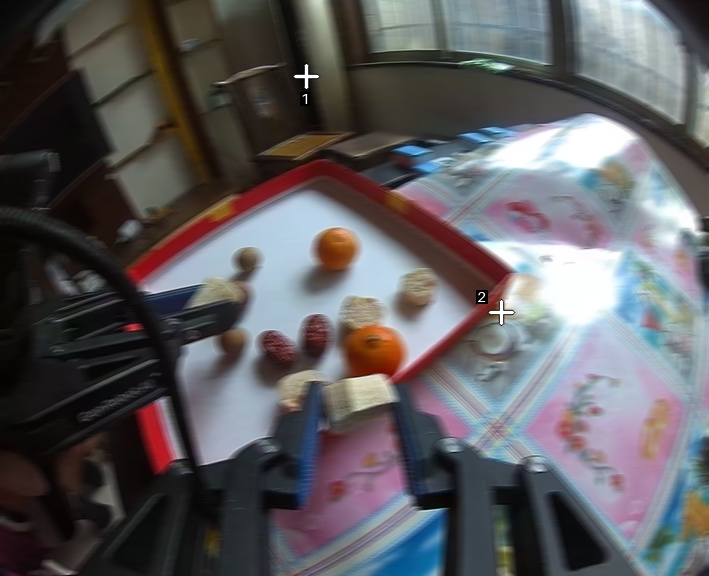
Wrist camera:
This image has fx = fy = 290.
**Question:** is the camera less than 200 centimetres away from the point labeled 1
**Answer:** yes

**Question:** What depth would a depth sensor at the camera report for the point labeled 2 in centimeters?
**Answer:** 19.4

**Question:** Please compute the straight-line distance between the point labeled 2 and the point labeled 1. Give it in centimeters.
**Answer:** 177.9

